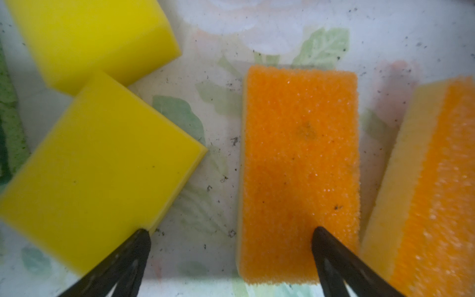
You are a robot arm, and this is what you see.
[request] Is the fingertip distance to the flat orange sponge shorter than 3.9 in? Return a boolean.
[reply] true
